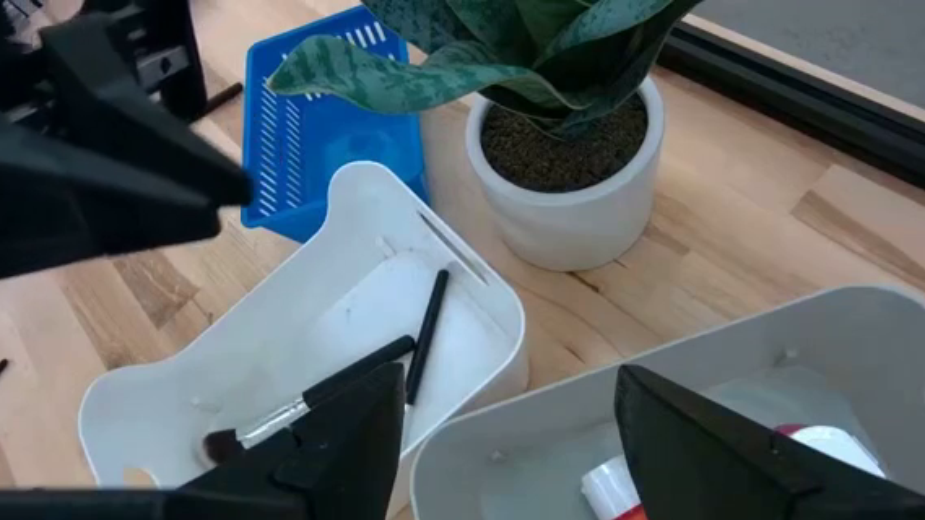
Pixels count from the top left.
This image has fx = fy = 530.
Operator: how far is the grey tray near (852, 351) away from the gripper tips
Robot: 18.7 cm.
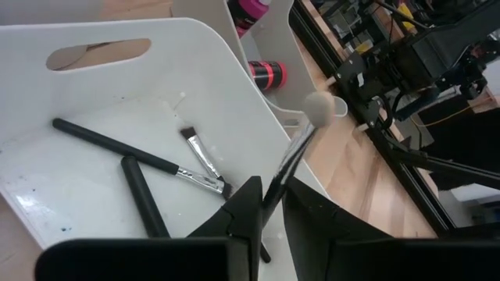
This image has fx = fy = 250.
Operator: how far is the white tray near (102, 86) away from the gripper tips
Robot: 13.0 cm.
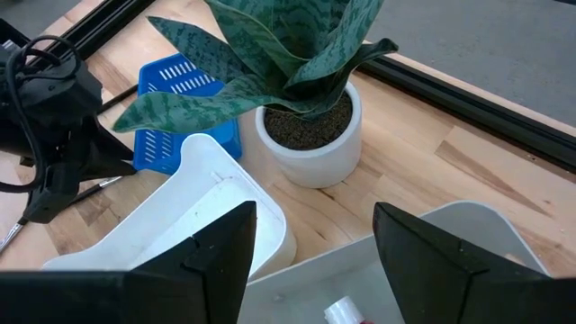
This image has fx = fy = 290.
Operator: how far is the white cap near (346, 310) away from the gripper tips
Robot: 15.2 cm.
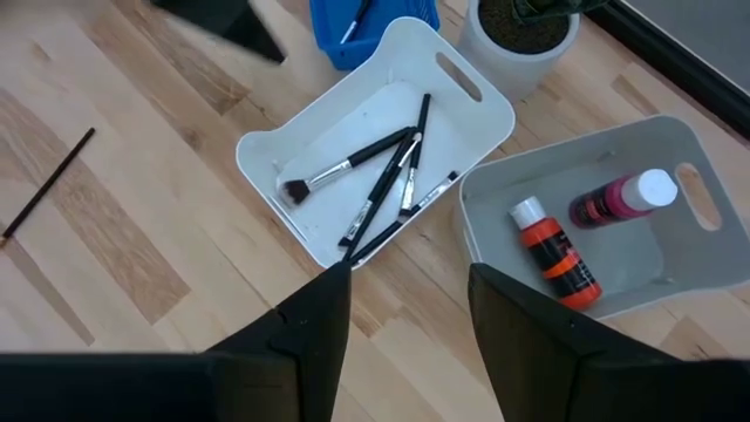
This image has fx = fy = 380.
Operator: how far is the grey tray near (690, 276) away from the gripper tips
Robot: 32.9 cm.
